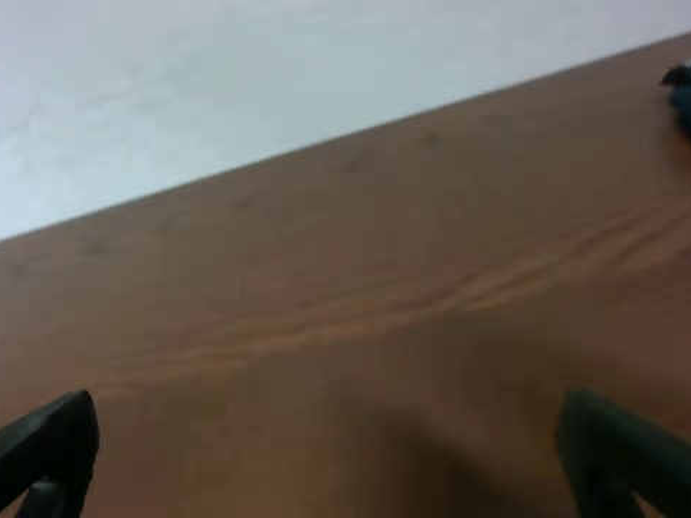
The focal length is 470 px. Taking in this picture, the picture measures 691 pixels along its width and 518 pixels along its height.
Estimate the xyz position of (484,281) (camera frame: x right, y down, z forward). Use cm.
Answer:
(9.9, 1.6, 34.1)

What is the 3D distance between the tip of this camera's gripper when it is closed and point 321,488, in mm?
182

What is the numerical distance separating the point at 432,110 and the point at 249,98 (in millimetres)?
229

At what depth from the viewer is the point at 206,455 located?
0.287 meters

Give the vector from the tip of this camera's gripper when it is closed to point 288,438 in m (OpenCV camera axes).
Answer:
(-0.030, 0.075, 0.188)

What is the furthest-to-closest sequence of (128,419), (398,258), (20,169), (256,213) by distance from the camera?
(20,169) → (256,213) → (398,258) → (128,419)

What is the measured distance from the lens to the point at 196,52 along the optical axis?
53.4 cm

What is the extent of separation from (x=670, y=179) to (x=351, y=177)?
28.6cm

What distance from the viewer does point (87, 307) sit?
1.495 feet

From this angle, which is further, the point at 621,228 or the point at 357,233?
the point at 357,233

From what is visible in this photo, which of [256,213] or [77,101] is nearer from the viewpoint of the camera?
[256,213]

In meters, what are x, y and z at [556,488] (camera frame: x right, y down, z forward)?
(0.099, 0.108, 0.224)

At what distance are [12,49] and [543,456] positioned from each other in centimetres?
65.3

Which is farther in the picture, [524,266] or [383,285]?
[383,285]

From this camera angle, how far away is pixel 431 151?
51.1 centimetres

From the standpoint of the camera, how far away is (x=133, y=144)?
0.593 meters

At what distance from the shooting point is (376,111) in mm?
595

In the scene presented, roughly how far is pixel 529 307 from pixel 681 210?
140 millimetres

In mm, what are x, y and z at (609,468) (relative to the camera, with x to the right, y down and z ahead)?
(45, 36, 82)

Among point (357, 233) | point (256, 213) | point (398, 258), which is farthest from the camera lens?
point (256, 213)

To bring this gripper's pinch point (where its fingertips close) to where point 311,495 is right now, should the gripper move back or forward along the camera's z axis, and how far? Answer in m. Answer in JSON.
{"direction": "forward", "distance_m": 0.156}

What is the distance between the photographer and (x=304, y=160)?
1.911 feet

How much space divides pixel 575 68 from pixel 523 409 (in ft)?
1.574

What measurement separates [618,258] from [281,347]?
24.2 cm

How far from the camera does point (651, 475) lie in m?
0.072

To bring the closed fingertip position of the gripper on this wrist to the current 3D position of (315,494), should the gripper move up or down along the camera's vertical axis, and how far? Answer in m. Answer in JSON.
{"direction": "down", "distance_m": 0.093}

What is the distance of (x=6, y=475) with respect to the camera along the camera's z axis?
2.65 inches
